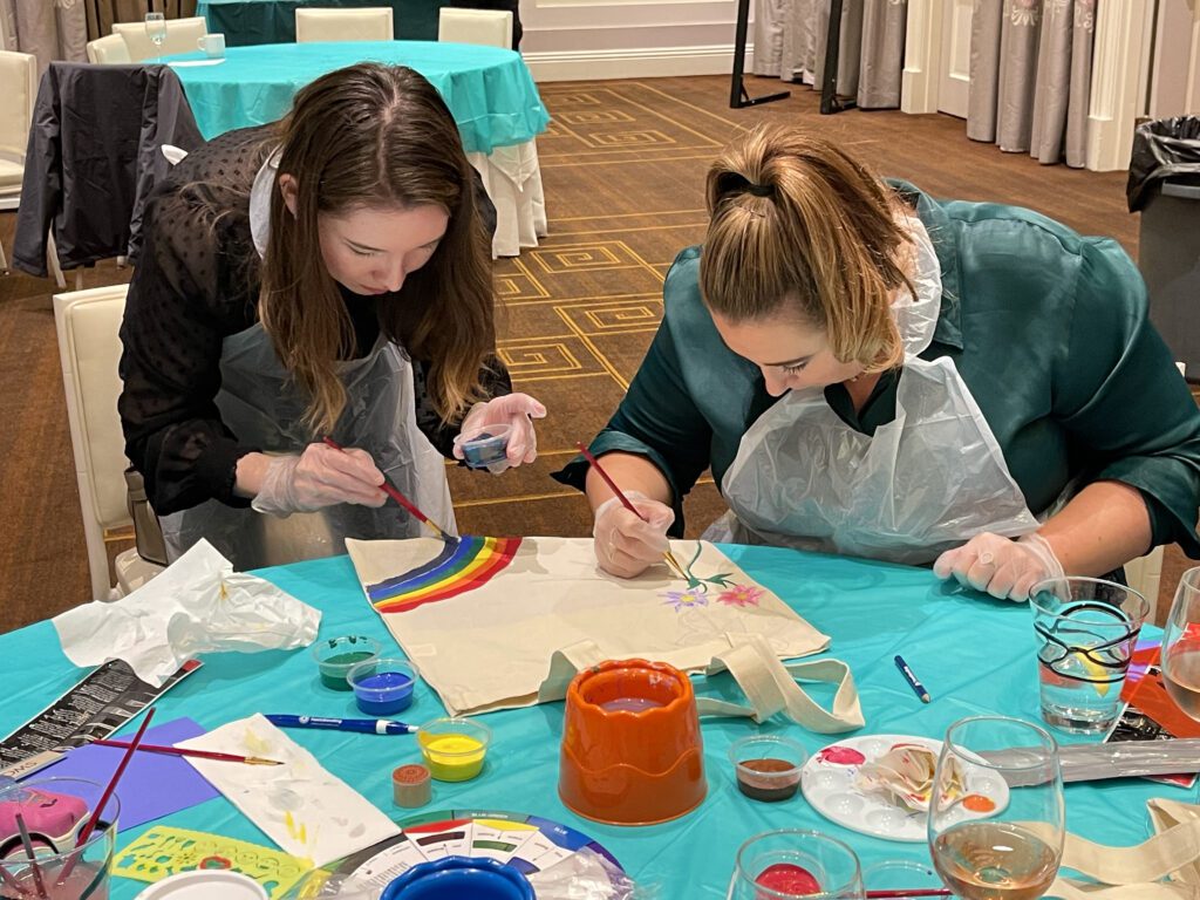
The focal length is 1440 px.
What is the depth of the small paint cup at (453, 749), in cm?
126.2
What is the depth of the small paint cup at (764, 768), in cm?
122.4
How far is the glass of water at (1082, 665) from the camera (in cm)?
130.3
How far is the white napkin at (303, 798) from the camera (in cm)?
121.9
